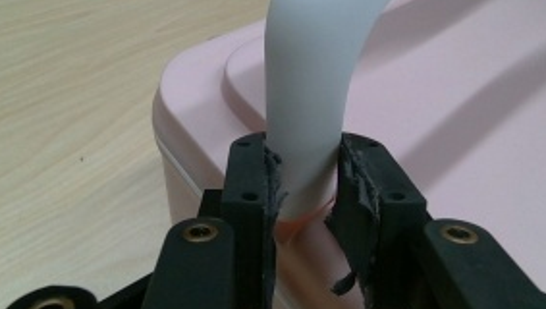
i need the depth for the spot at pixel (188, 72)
16 centimeters.

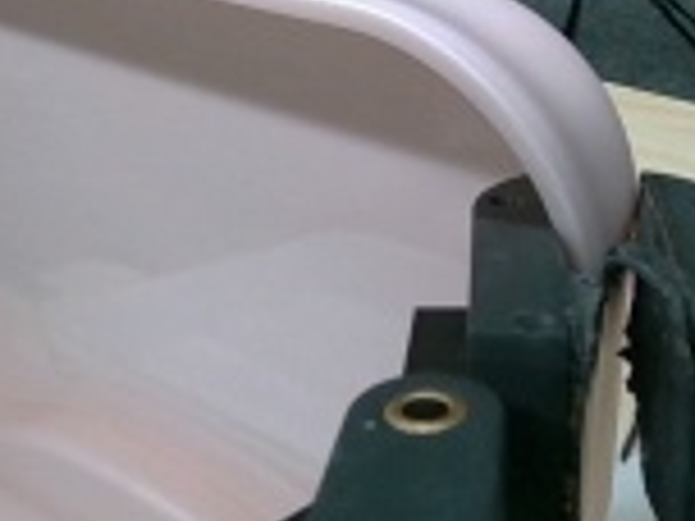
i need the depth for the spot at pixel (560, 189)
10 centimeters.

